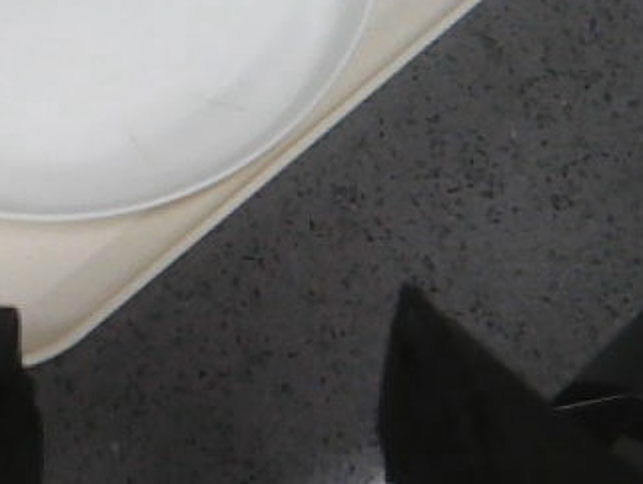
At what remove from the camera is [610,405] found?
27.0cm

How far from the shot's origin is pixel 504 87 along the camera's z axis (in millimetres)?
292

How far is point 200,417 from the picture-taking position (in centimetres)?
25.7

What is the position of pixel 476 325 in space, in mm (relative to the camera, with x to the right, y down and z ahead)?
(41, 22, 272)

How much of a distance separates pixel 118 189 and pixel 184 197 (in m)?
0.018

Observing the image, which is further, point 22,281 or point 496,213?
point 496,213

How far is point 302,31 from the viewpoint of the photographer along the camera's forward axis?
0.283 metres

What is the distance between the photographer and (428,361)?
0.356ft

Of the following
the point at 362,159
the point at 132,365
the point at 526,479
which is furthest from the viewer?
the point at 362,159

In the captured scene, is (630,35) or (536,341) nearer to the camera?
(536,341)

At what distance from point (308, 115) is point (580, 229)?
81 millimetres

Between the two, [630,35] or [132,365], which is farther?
[630,35]

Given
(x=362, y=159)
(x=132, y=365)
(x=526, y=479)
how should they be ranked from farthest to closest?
(x=362, y=159) → (x=132, y=365) → (x=526, y=479)

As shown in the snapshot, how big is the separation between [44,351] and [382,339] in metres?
0.089

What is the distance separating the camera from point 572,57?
297 millimetres

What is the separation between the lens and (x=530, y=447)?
0.089m

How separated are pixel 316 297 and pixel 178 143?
0.057 metres

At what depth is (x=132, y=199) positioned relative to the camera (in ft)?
0.847

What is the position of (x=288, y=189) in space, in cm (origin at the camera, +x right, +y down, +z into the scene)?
(-0.9, -1.5, 27.6)

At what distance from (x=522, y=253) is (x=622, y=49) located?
2.83 inches

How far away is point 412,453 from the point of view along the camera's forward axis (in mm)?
115

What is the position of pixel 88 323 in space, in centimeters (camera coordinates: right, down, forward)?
(-5.9, 2.1, 24.7)
